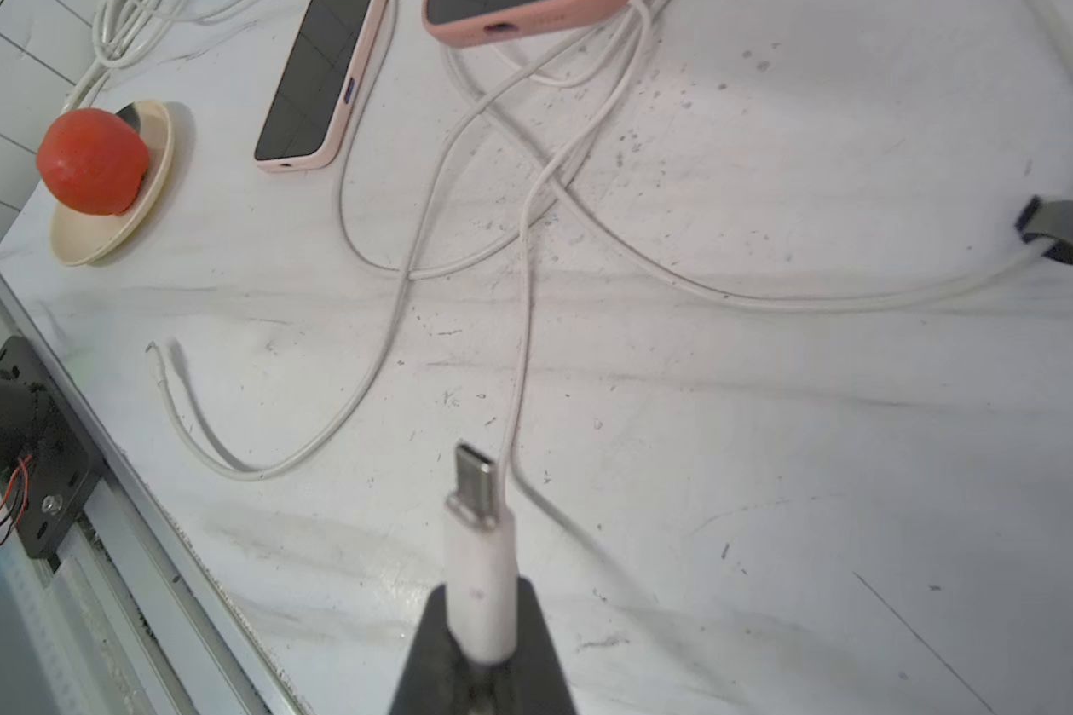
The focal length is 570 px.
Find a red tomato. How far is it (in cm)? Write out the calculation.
Pixel: (90, 154)
Opposite edges: (74, 210), (109, 112)
Size in pixels = √((109 − 74)² + (210 − 112)²) = 104 px
Physical size ≈ 7.8 cm
Depth = focal length × physical size / size in pixels = 570 × 7.8 / 104 = 42.8 cm
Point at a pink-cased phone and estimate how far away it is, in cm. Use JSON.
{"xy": [585, 5], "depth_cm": 13.7}
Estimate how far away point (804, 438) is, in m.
0.202
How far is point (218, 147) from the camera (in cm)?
44.8
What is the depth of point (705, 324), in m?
0.231
